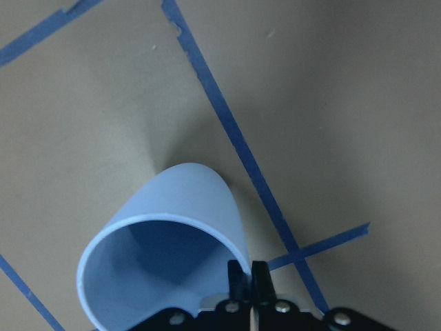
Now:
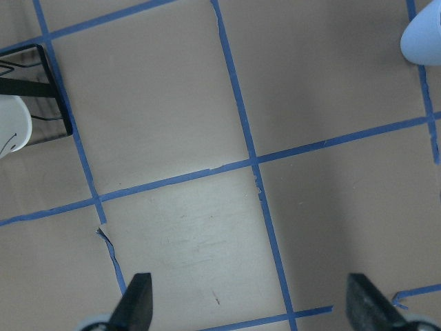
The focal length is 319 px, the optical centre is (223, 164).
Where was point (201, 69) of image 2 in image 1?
out of view
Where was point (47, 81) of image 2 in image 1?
out of view
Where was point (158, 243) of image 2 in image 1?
[38, 193]
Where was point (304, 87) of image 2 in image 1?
out of view
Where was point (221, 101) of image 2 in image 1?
out of view
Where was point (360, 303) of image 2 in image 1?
on the gripper
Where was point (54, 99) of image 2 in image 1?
out of view
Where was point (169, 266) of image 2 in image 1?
[72, 227]
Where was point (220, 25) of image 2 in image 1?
out of view
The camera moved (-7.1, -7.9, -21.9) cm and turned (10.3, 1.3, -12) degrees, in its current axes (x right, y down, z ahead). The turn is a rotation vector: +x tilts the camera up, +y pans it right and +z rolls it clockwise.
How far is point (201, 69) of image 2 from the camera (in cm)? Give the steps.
Same point in image 1: out of view, so can't triangulate
Depth by eye ≈ 44.0 cm
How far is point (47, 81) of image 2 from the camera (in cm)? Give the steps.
Same point in image 1: out of view, so can't triangulate
Depth by eye ≈ 45.4 cm
